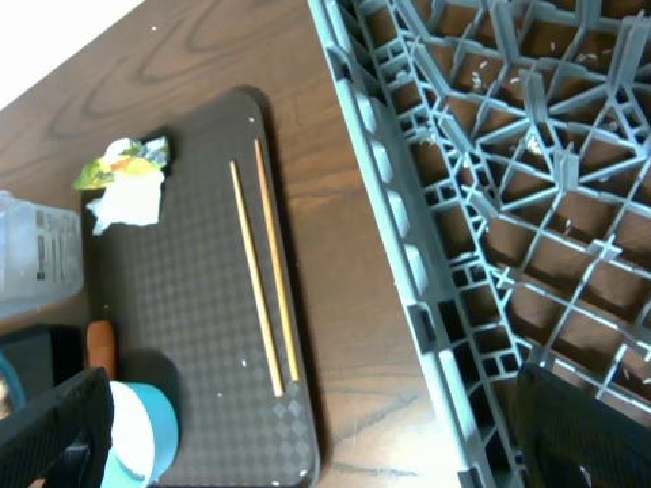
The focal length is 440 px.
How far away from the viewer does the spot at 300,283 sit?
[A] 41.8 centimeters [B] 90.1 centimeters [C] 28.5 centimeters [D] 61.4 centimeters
[A]

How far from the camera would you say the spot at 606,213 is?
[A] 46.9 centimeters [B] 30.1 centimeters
[B]

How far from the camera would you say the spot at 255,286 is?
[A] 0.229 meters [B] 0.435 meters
[B]

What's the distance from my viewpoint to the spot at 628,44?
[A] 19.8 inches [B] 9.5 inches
[B]

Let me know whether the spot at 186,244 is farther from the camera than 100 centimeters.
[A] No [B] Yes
[A]

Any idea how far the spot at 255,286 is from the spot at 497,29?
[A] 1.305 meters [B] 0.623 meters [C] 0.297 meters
[C]

